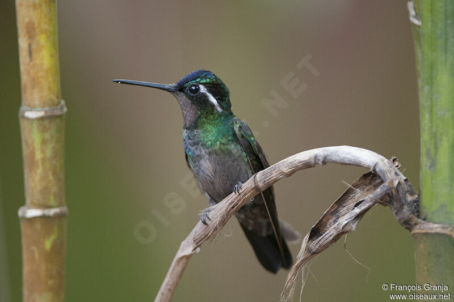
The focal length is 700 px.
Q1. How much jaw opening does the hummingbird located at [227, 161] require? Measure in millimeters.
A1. Looks like 26mm.

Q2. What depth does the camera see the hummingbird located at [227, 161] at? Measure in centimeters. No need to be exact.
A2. Roughly 25cm from the viewpoint.

